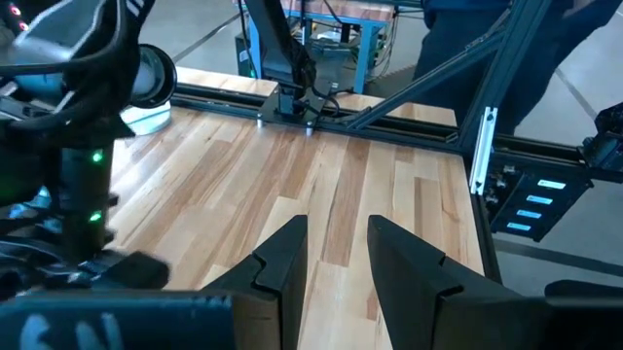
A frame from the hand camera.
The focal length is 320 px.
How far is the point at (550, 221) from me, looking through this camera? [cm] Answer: 65.8 centimeters
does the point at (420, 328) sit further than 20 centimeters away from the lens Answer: no
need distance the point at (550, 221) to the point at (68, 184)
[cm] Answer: 81.2 centimeters
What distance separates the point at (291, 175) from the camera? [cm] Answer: 56.2 centimeters
